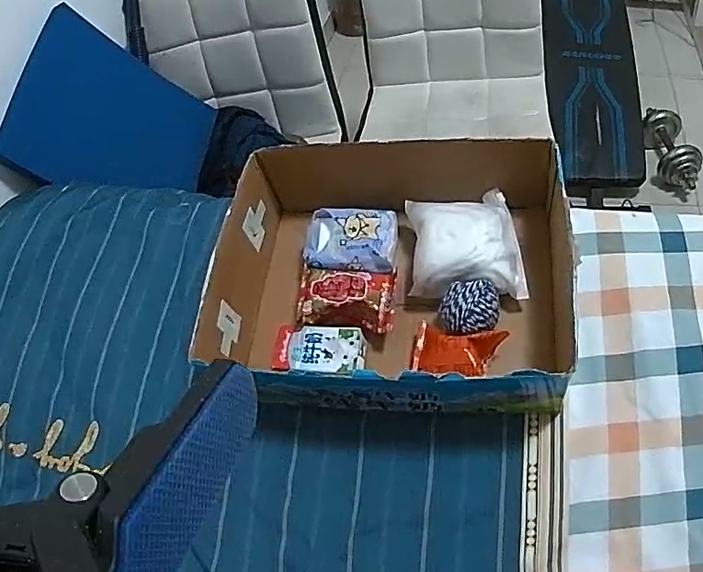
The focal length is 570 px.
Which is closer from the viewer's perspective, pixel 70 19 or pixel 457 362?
pixel 457 362

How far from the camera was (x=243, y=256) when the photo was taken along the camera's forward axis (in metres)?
0.605

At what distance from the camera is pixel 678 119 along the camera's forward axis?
141.0cm

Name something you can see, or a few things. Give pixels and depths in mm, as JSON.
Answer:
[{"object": "red pack", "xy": [347, 296], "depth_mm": 569}, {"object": "blue-white yarn ball", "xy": [469, 306], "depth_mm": 519}, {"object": "lilac cartoon pack", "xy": [353, 239], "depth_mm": 608}, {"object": "blue striped cover", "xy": [345, 545], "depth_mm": 488}, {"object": "white pillow-like bag", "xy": [464, 249], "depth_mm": 546}, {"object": "small blue-white pack", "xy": [328, 350], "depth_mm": 553}]

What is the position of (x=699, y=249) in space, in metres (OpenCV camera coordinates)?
(0.378, -0.031, 0.537)

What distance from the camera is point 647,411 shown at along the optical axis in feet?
1.556

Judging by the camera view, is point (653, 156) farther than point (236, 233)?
Yes

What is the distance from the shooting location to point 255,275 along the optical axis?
2.053 ft

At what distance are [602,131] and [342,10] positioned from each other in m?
1.211

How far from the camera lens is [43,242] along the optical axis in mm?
722

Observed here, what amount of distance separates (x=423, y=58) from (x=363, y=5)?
0.184m

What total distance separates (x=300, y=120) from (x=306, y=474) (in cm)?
84.9

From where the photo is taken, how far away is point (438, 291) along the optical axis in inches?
22.38

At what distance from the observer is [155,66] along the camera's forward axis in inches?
43.20

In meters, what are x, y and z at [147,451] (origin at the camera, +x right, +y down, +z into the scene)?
(-0.036, 0.029, 0.090)

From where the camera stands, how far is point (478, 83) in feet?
3.897

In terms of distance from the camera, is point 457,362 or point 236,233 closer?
point 457,362

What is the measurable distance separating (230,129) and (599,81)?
3.527 ft
